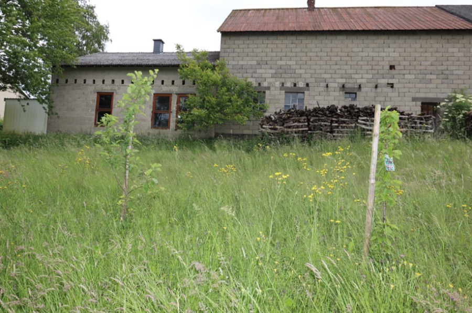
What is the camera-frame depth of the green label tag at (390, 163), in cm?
270.1
